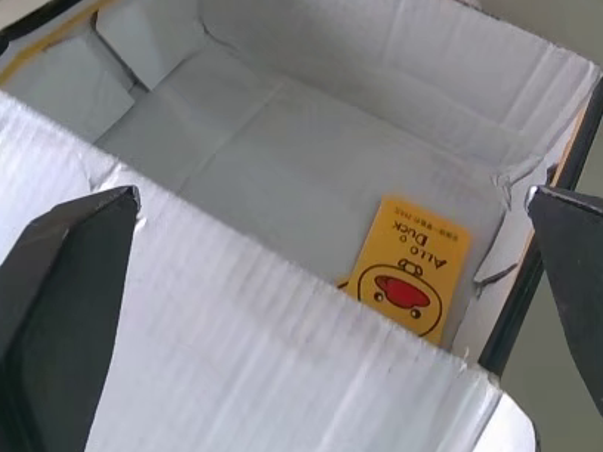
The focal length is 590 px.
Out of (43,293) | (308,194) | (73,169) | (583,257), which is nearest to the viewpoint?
(43,293)

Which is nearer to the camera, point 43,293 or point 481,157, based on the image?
point 43,293

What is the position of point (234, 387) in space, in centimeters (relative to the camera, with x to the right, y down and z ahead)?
(-1.5, 3.7, 13.5)

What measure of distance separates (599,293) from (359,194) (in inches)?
6.30

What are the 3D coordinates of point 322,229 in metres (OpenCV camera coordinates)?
(0.008, 0.001, 0.232)

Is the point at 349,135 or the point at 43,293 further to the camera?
the point at 349,135

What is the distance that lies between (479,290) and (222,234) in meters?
0.12

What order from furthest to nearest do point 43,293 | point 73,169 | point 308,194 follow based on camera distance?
1. point 308,194
2. point 73,169
3. point 43,293

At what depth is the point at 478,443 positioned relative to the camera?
123 mm

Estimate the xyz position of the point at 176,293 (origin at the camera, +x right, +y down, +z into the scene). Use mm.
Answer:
(-30, 16, 139)

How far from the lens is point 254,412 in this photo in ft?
0.44

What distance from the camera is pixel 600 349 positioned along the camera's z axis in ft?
0.27

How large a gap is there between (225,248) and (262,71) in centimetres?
15.2

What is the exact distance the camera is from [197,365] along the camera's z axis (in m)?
0.14

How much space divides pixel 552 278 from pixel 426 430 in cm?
4.8

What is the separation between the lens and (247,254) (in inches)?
5.38

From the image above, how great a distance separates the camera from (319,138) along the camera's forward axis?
25.2cm

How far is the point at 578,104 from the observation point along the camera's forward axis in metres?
0.21

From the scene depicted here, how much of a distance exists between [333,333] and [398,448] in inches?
1.08

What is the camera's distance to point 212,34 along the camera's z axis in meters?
0.27

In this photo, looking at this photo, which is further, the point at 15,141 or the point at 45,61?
the point at 45,61

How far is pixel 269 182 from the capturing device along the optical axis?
0.789ft

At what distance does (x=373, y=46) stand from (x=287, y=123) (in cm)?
5.0
